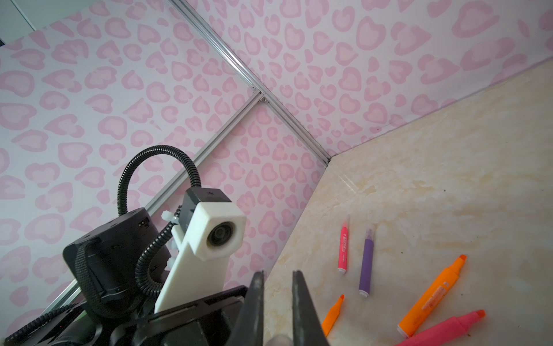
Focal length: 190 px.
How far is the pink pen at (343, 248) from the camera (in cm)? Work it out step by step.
Actual span ≈ 12.5 cm
Endpoints: (342, 273), (345, 219)
Apparent span = √((345 − 342)² + (273 − 219)²) = 54 px
Depth = focal length × actual span / apparent span = 190 × 12.5 / 54 = 44.0 cm
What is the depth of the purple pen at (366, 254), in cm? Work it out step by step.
Actual span ≈ 12.0 cm
Endpoints: (363, 296), (369, 228)
Apparent span = √((369 − 363)² + (296 − 228)²) = 68 px
Depth = focal length × actual span / apparent span = 190 × 12.0 / 68 = 33.5 cm
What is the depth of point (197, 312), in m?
0.137
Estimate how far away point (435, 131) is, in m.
0.442
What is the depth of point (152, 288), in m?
0.170
